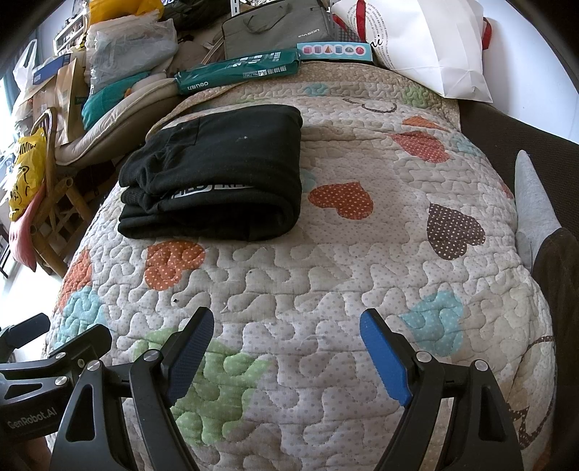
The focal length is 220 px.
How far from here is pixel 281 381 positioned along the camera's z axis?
0.115 meters

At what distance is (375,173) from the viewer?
23.4 centimetres

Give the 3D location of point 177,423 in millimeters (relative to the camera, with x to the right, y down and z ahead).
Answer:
(-68, 108, 94)

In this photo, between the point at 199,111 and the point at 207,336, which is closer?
the point at 207,336

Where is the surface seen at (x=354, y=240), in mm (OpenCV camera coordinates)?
(57, -7, 181)

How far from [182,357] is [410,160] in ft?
1.008

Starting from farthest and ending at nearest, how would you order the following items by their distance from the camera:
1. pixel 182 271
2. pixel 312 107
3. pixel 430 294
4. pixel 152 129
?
1. pixel 152 129
2. pixel 312 107
3. pixel 182 271
4. pixel 430 294

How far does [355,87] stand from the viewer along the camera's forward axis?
16.37 inches

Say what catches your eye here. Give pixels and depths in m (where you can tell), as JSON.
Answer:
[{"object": "grey bag", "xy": [278, 32]}, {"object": "green paper pack", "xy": [235, 73], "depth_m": 0.400}, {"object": "grey sock", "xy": [535, 202]}, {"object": "small colourful box", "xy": [334, 50]}, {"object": "white bag", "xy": [427, 47]}]

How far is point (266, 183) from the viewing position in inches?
5.70

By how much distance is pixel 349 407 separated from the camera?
3.98 inches

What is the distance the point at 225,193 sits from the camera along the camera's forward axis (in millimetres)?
146

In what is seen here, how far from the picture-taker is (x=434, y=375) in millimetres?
55

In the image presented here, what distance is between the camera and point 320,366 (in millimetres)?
119

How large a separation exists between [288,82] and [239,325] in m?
0.540

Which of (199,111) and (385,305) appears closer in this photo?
(385,305)

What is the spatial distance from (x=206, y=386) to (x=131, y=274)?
0.122 m

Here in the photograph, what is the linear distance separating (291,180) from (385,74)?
1.744ft
